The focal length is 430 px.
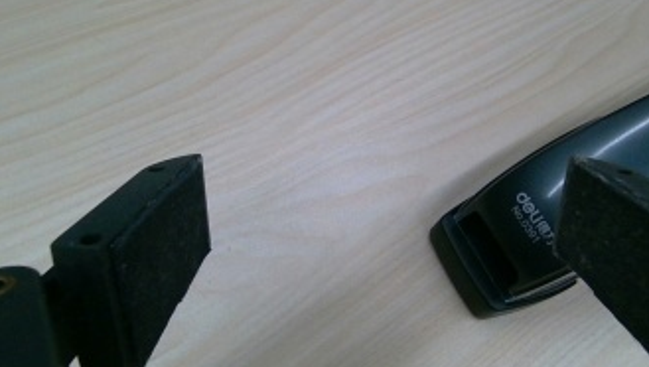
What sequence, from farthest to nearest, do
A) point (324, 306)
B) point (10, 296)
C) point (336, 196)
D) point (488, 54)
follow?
1. point (488, 54)
2. point (336, 196)
3. point (324, 306)
4. point (10, 296)

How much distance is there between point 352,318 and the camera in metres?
0.177

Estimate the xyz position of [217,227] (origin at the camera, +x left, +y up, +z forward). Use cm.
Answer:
(4.6, -2.0, 19.2)

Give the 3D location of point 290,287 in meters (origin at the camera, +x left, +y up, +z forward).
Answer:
(0.014, -0.043, 0.182)

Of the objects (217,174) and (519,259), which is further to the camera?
(217,174)

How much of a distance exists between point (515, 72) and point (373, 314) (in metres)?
0.164

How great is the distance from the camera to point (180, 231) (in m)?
0.089

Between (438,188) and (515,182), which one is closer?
(515,182)

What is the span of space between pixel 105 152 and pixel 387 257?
14.0 cm

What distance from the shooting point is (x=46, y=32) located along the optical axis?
0.240 m

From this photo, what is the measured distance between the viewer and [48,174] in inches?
7.92

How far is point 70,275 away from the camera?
69mm

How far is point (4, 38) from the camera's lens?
0.775 feet

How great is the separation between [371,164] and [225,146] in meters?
0.072

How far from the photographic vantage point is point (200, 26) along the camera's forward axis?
9.74 inches

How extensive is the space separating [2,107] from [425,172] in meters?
0.208

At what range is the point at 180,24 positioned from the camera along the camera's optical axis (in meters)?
0.247

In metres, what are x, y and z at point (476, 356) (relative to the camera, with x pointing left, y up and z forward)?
(-0.062, -0.070, 0.171)

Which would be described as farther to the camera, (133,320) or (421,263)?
(421,263)

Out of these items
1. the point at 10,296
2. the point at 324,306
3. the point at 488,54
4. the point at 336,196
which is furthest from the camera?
the point at 488,54

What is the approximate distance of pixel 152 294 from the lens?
0.079m

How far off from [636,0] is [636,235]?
11.48 inches
